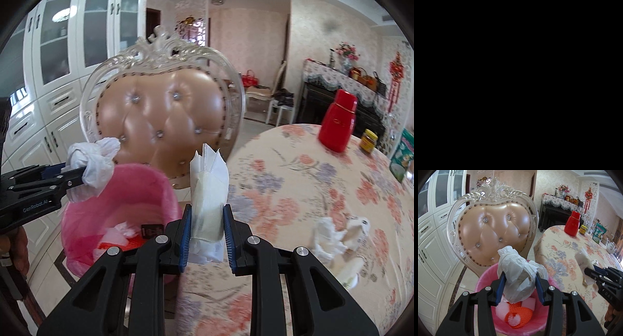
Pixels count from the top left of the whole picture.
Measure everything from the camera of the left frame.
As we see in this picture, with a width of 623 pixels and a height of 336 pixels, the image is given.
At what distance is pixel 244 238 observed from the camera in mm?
79

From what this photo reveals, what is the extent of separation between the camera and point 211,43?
3.045 m

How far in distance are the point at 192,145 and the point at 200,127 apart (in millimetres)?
63

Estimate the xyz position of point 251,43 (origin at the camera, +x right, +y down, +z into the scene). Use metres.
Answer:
(1.009, -2.965, 2.735)

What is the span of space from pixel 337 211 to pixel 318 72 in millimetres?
2215

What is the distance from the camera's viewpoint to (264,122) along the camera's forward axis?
2505 mm

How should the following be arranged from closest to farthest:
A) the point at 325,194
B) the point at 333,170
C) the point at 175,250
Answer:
the point at 175,250 < the point at 325,194 < the point at 333,170

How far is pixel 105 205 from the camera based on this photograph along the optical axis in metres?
0.326

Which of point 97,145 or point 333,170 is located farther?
point 333,170

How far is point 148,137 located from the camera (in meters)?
0.455

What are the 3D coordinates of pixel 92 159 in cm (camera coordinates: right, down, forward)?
(-13.7, -1.4, 15.4)

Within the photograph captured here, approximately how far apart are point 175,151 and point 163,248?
0.454 metres

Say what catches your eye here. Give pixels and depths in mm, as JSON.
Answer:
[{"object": "worktop", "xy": [324, 186], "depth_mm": 331}, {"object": "pale upright wrapper", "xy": [208, 191], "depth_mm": 121}]

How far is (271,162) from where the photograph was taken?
1.303ft

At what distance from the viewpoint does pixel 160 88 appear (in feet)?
1.319

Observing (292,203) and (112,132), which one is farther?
(112,132)

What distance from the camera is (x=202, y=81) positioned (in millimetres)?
425

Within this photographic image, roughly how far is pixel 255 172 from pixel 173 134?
0.264 meters
